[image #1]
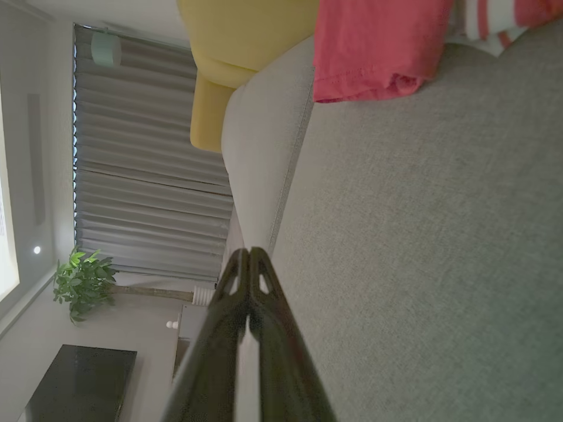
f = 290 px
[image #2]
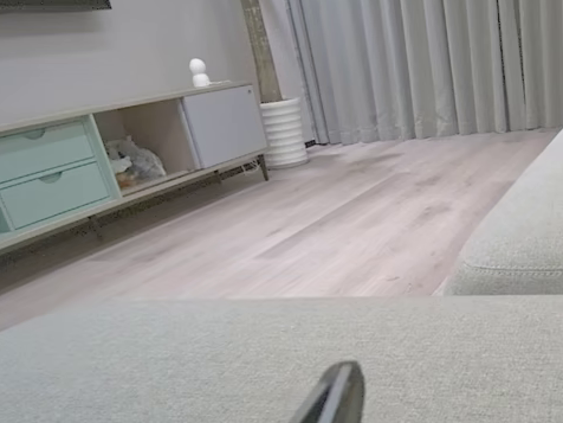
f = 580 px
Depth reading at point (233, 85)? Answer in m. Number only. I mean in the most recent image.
3.15
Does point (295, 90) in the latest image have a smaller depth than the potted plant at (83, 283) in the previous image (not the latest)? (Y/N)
N
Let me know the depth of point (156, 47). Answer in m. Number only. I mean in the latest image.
3.23
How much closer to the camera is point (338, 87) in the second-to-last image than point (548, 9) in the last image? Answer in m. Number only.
3.03
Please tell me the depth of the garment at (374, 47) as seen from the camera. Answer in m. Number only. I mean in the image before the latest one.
0.20
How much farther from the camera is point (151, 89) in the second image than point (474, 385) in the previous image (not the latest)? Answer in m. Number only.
3.05
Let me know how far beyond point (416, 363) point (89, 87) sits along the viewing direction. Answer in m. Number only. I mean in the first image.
2.90
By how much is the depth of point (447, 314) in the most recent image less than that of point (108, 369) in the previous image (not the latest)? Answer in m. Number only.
1.92
